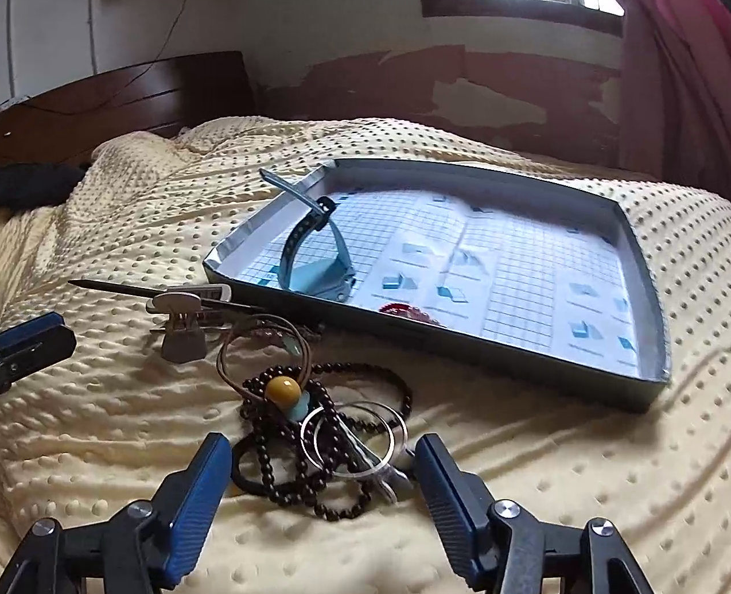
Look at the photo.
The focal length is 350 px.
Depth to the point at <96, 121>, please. 870 mm.
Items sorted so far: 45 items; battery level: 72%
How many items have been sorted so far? 45 items
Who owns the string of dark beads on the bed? The photo can't tell me who owns it.
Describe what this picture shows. Gripper jaws reach toward a pile of beads and bangles on a dotted bedspread, with a clip, a dark stick and a shallow tray holding a watch-like band nearby.
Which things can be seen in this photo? Bedspread, shallow tray, dark beads, bangles, clip, watch-like band, dark stick, gripper jaws, headboard, curtain
